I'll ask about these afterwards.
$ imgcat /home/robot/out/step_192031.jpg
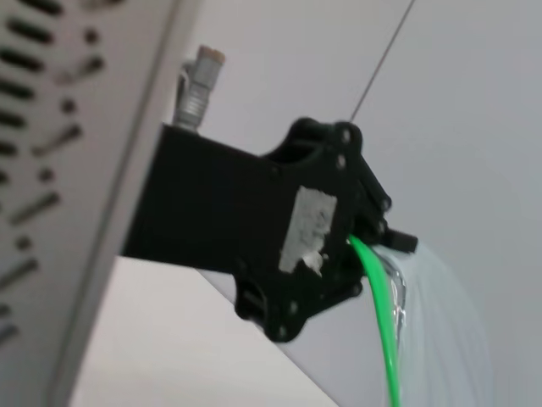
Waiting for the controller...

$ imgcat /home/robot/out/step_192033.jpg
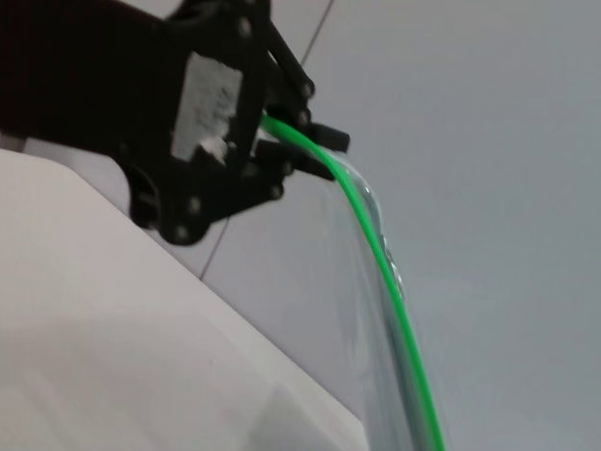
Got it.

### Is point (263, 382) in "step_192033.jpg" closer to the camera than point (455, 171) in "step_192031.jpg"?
Nope.

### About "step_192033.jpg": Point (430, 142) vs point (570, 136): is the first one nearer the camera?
Nope.

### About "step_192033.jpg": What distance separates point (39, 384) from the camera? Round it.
Roughly 36 centimeters.

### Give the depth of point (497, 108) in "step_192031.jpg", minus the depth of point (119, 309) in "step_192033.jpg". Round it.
-13 centimeters.

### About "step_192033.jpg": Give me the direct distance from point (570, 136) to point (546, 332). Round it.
Roughly 14 centimeters.

